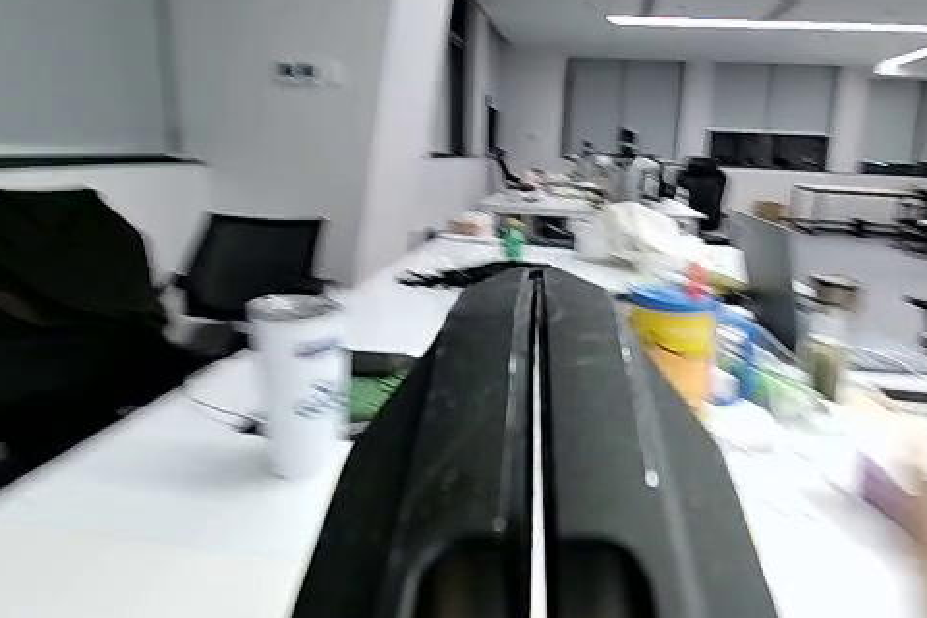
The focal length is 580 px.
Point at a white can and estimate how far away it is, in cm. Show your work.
Pixel: (294, 329)
Edges: (292, 296), (317, 468)
Size in the image = √((317 − 292)² + (468 − 296)²) = 174 px
Real size ≈ 17.5 cm
Distance = focal length × real size ÷ size in the image = 580 × 17.5 ÷ 174 = 58.3 cm
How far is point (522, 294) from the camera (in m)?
0.09
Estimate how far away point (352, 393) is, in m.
0.78
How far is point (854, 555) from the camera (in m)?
0.52
